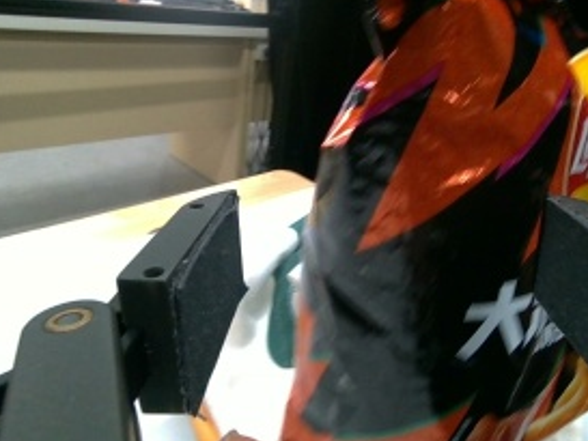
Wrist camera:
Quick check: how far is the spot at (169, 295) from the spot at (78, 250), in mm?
446mm

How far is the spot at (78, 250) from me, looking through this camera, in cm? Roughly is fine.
48cm

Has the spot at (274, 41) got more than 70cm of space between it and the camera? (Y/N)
Y

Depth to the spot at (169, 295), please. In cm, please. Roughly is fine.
7cm

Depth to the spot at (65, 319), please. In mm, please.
72mm

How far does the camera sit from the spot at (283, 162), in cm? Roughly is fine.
165cm

